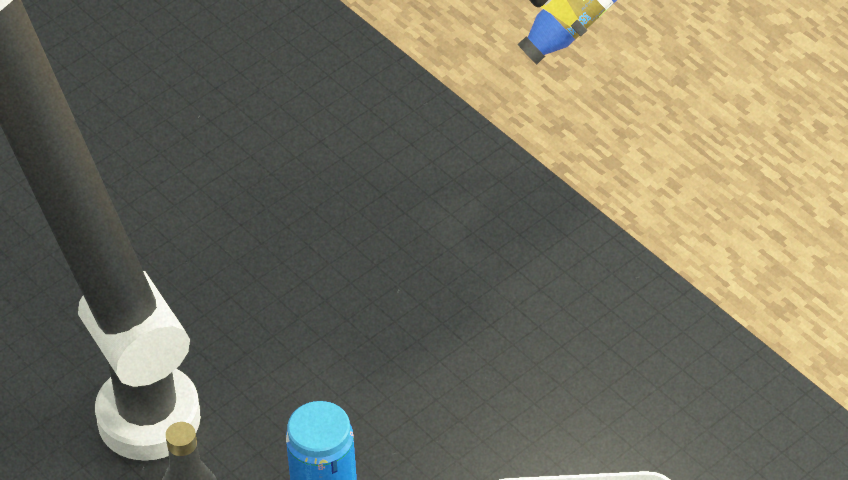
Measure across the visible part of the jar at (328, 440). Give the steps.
Actual size ≈ 6.9 cm
Edges: (286, 444), (353, 439)
Size in pixels = √((353 − 286)² + (444 − 439)²) = 67 px
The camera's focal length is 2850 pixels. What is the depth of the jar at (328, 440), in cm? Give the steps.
Depth = focal length × actual size / size in pixels = 2850 × 6.9 / 67 = 293.5 cm
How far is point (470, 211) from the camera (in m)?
3.310
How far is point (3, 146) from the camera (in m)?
3.395
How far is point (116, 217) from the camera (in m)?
2.841
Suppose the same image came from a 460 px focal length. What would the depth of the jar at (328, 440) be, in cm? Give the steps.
Depth = focal length × actual size / size in pixels = 460 × 6.9 / 67 = 47.4 cm
